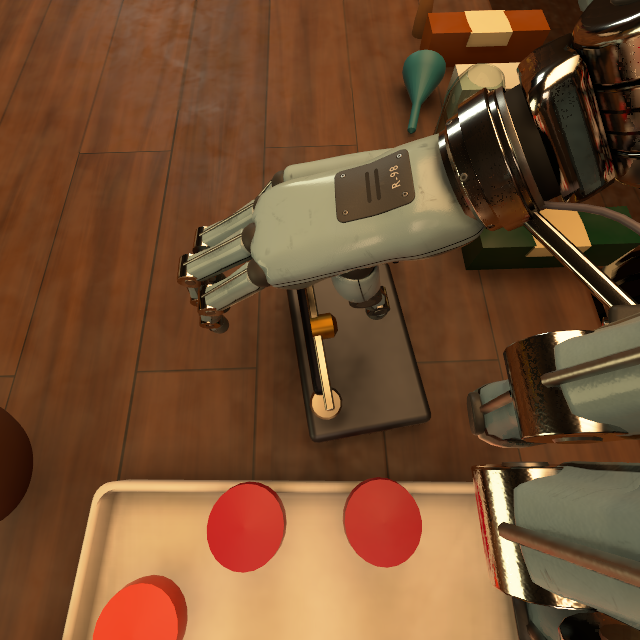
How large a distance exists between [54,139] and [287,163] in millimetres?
338

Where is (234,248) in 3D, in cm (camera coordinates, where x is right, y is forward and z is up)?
(-5.2, 21.1, 4.4)

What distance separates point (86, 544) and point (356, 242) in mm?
326

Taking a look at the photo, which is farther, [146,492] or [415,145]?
[146,492]

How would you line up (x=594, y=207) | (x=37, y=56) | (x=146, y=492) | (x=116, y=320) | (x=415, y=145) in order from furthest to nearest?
1. (x=37, y=56)
2. (x=116, y=320)
3. (x=146, y=492)
4. (x=415, y=145)
5. (x=594, y=207)

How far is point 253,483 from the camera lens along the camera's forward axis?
0.265 metres

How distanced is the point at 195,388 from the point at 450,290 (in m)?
0.305

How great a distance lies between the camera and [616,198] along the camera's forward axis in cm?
135.9

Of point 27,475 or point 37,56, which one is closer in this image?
point 27,475

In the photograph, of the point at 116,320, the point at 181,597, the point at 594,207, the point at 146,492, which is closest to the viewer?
the point at 594,207

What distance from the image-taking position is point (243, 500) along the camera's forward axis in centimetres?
25.6

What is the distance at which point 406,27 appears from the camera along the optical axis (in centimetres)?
58.1

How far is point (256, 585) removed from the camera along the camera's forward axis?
0.297 metres

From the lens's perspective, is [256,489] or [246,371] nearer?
[256,489]

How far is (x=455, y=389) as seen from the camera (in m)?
0.363

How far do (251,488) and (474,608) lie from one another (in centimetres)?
21.5

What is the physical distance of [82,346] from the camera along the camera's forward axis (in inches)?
15.11

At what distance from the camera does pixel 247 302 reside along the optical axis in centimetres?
40.1

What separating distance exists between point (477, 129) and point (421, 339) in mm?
264

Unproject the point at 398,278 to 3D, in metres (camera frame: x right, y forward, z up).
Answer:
(0.093, 0.411, 0.049)

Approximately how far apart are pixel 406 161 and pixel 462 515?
0.305 meters

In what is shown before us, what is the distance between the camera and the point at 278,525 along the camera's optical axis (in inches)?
9.88

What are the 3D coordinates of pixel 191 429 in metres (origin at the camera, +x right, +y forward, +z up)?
(-0.130, 0.351, -0.111)
